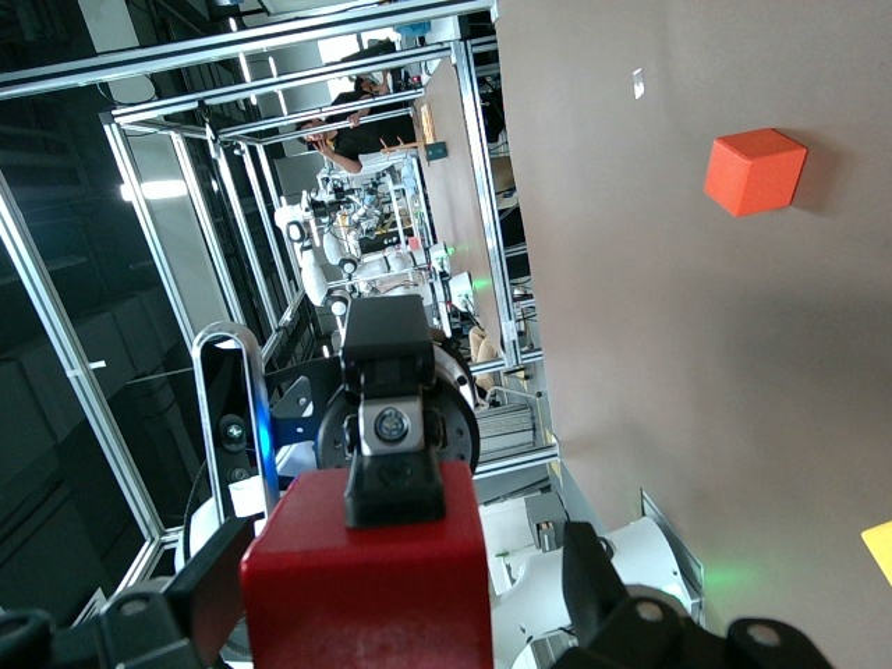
<question>how much to nudge the hand left or right for the block at (371,586)</question>
<answer>Left by 0.006 m</answer>
